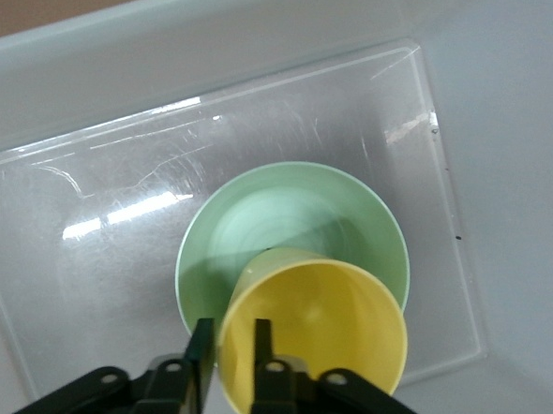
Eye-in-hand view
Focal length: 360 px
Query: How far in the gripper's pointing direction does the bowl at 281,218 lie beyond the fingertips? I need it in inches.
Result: 3
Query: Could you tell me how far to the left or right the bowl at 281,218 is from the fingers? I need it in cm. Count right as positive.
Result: +3
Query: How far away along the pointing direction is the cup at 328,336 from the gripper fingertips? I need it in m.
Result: 0.04
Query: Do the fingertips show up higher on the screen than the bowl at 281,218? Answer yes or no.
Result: No
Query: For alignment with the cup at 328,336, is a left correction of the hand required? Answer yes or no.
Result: No
